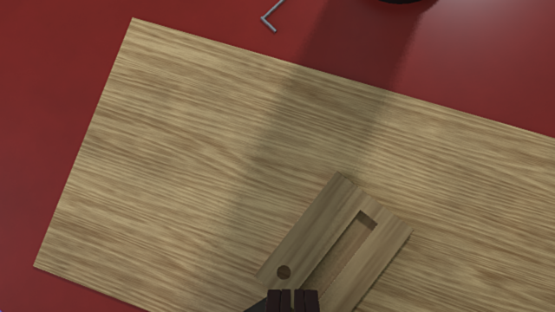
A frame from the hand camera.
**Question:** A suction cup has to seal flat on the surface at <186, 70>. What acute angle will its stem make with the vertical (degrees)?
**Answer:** 0 degrees.

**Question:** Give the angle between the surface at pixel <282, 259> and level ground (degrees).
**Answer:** 0 degrees.

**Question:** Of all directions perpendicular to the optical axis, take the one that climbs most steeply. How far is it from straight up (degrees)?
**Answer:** 78 degrees.

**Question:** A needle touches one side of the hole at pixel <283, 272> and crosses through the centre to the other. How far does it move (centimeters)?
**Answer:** 1 cm.

